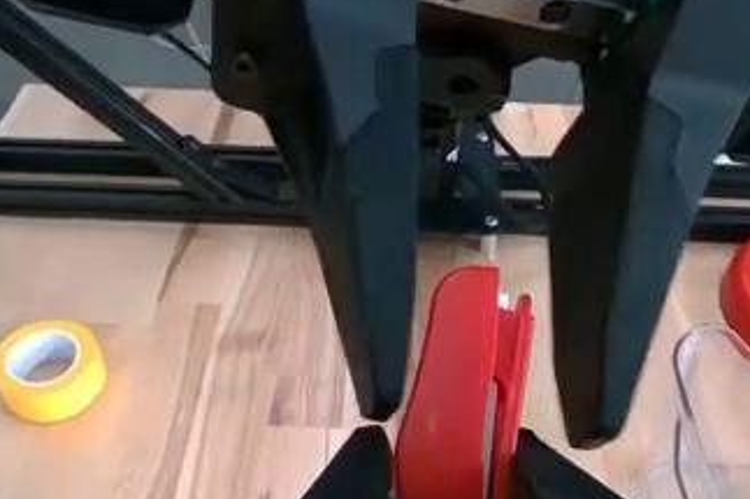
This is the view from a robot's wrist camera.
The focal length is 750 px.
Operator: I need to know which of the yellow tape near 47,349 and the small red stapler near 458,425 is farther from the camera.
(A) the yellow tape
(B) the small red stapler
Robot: (A) the yellow tape
